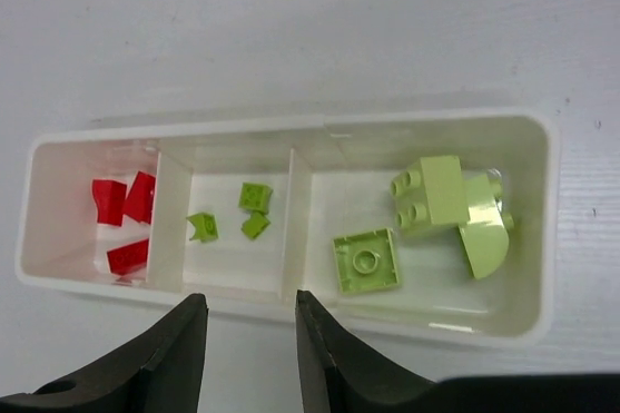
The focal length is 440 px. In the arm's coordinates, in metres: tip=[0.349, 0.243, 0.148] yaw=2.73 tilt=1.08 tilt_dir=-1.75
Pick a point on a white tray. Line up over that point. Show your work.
White tray: pixel (286, 125)
Where the gripper would land: (340, 307)
Offset right in the image ≈ -0.007 m
Offset up in the image ≈ 0.088 m
Image right, in the arm's axes = (cos(yaw), sin(yaw)) = (cos(2.73), sin(2.73)) = (-0.916, 0.400)
Image up, in the arm's axes = (-sin(yaw), cos(yaw)) = (-0.400, -0.916)
Move = offset right * image right + offset up * image up = -0.007 * (-0.916, 0.400) + 0.088 * (-0.400, -0.916) = (-0.029, -0.083) m
Goal = tip + move = (0.349, 0.243) + (-0.029, -0.083) = (0.320, 0.160) m
Distance to move = sqrt((-0.029)^2 + (-0.083)^2) = 0.088 m
Lined up to begin with (within 0.02 m)? 0.088 >= 0.02, so no
